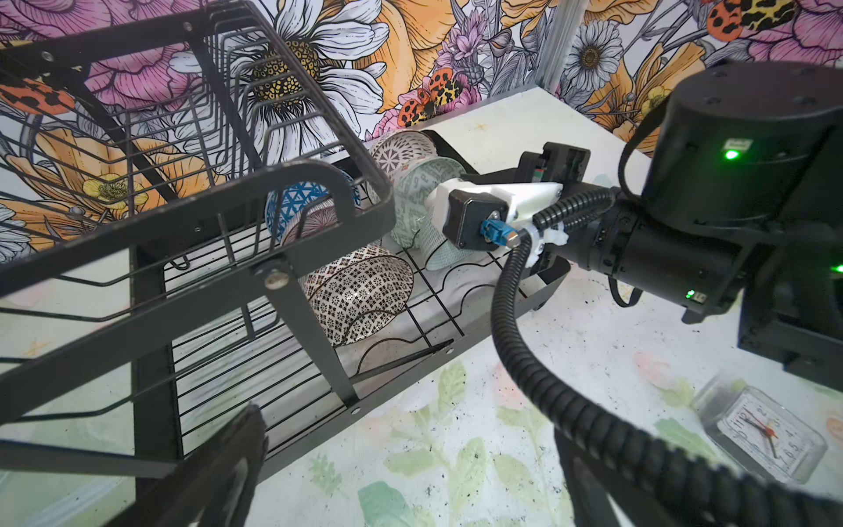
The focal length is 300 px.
How far is the mint bowl at pixel (438, 253) displaced sideways from the gripper fingers?
(1) 4 centimetres right
(2) 4 centimetres left
(1) 4 centimetres right
To aim at the dotted bowl at pixel (398, 150), where should the TCP go, across and up or down?
(1) 1 centimetre left, 3 centimetres down
(2) 1 centimetre left, 3 centimetres up
(2) 1 centimetre left, 3 centimetres up
Tell me how far the end effector's fingertips are from the mosaic bowl at pixel (360, 292).
(1) 15 centimetres
(2) 26 centimetres
(2) 26 centimetres
Ignoring left-right and up-down, how far ahead of the fingers along the gripper's pointing direction is the mint bowl at pixel (438, 253)?
(1) 19 centimetres
(2) 42 centimetres
(3) 28 centimetres
(3) 28 centimetres
